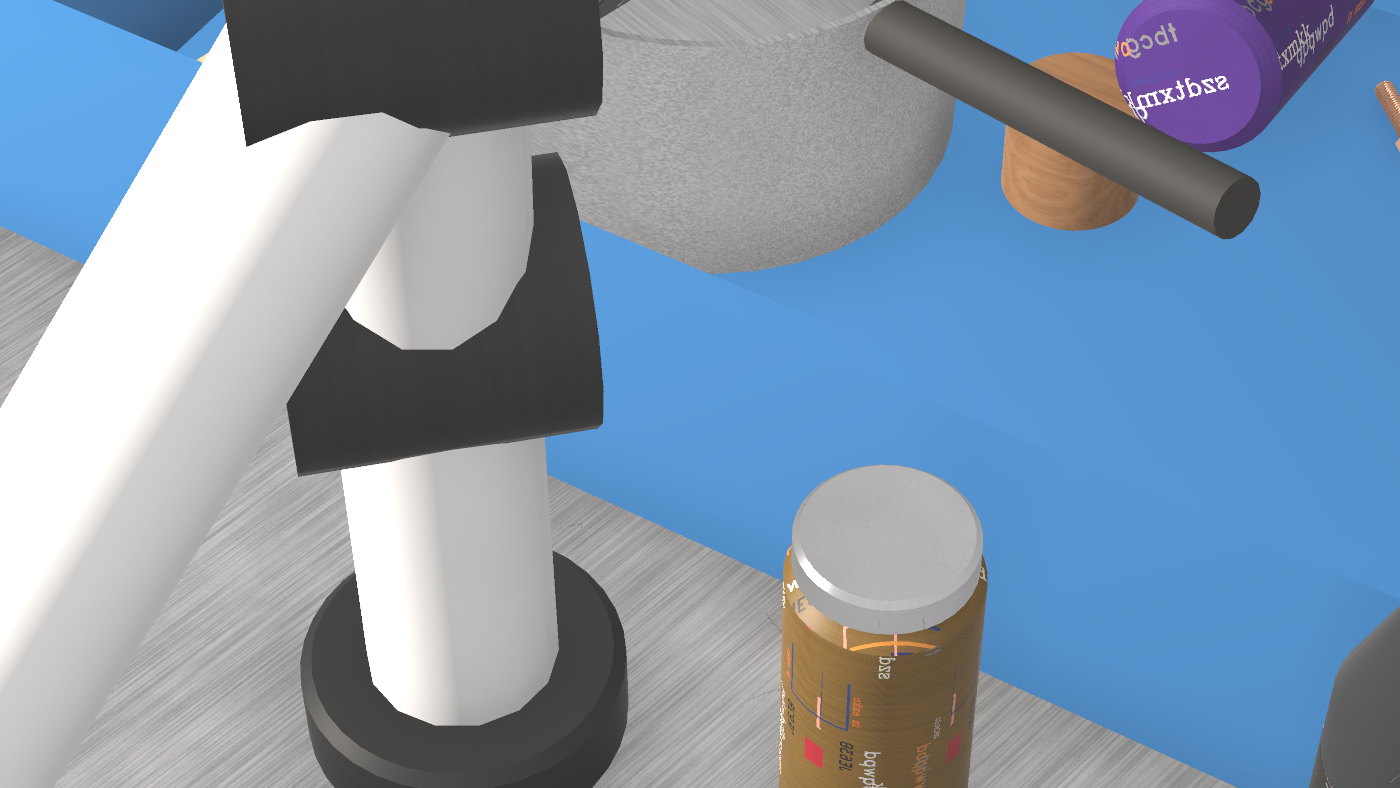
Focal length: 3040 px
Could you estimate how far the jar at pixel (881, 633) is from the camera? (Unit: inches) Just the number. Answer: 34.7
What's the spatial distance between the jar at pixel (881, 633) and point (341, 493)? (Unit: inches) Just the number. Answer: 10.7
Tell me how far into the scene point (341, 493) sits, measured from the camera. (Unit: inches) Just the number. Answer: 42.5
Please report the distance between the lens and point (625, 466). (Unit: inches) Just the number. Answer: 41.6
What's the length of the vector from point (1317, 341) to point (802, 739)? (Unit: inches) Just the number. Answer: 11.8
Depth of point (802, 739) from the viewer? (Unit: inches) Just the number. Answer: 36.8
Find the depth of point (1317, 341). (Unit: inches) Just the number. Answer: 44.2
